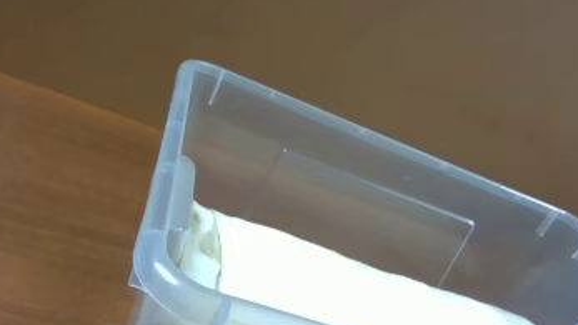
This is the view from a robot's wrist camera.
Between pixel (10,74) and pixel (555,305), what's the distance? Report lengths in cm.
57.3 cm
How far does the camera sit from the container at (373,180)? Report lengths in cm.
46.0 cm
